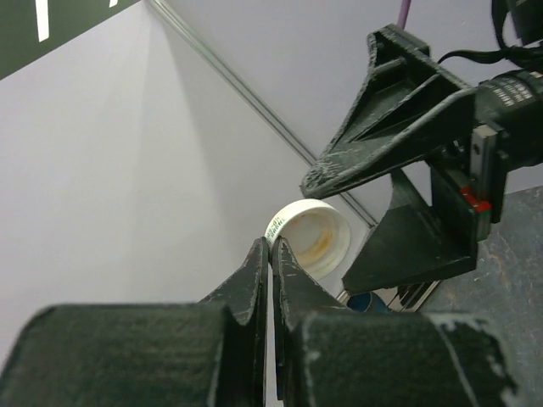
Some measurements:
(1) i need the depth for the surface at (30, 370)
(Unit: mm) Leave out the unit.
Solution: 30
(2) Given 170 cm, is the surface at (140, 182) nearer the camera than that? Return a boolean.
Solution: true
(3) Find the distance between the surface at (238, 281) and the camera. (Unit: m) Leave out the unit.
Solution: 0.096
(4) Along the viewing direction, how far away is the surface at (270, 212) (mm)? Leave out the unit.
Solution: 930
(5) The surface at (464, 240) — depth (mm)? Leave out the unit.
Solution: 207
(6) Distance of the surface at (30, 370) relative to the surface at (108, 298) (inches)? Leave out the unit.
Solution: 29.2
